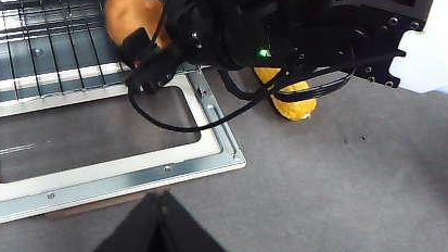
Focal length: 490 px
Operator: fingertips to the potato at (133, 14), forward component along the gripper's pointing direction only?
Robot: 37.8cm.
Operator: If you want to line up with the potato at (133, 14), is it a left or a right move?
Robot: Left.
